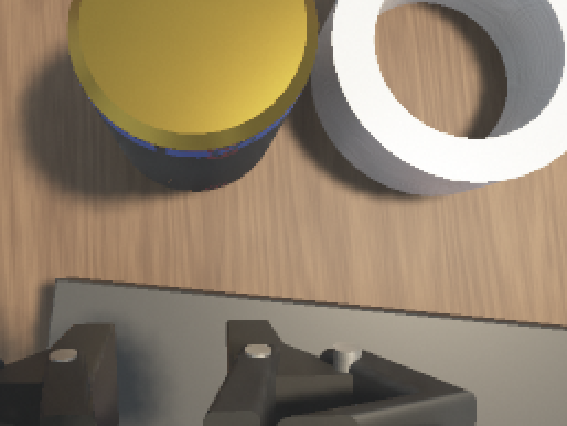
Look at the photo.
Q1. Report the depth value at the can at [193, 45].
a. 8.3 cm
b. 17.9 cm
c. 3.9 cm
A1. b

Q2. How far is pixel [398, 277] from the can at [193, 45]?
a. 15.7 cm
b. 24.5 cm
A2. a

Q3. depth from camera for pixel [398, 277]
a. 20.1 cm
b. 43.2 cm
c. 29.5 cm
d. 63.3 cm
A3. c

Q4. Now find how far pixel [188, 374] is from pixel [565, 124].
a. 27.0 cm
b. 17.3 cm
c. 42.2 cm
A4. b

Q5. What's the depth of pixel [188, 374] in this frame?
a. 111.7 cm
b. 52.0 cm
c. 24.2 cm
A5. c

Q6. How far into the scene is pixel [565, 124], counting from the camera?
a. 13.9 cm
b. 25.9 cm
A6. b

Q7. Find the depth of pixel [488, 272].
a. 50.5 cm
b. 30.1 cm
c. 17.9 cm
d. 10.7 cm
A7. b

